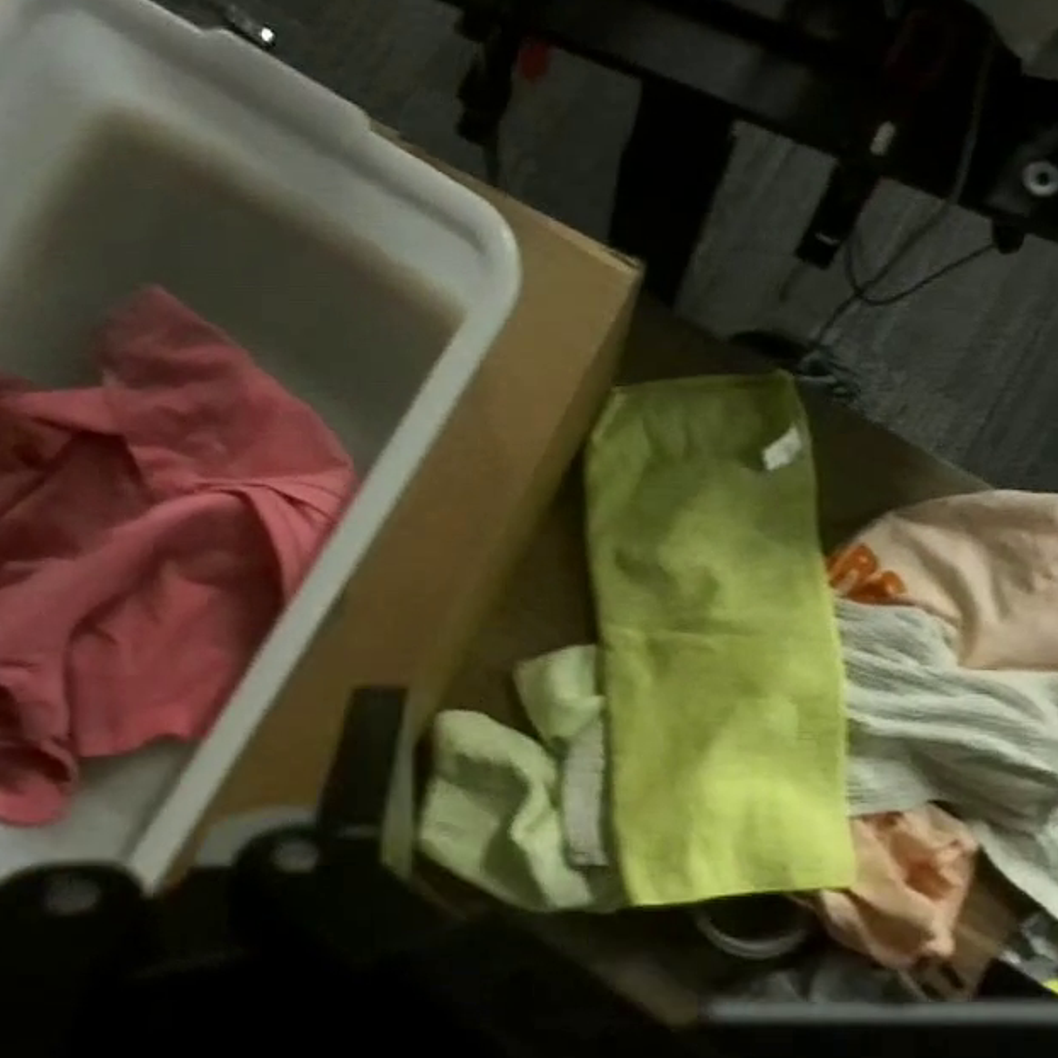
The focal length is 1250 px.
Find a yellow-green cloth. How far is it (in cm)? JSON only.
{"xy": [706, 558], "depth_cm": 85.9}
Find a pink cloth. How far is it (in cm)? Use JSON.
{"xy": [72, 606], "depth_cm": 53.8}
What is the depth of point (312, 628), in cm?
51.8
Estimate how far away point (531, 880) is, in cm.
81.2
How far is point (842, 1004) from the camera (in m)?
0.832
